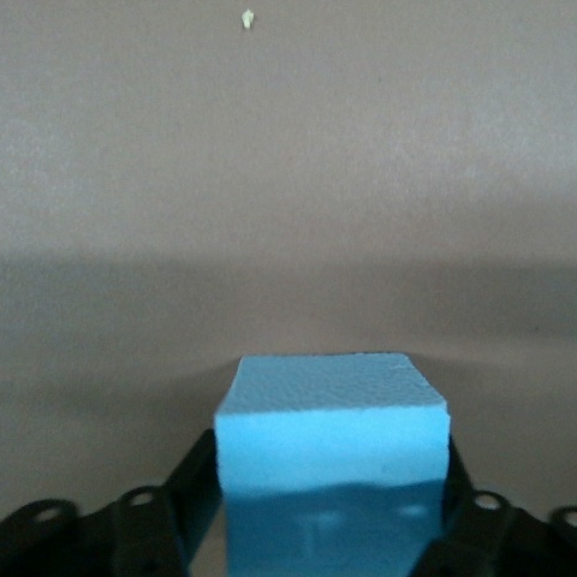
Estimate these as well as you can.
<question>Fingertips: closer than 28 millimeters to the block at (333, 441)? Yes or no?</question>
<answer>no</answer>
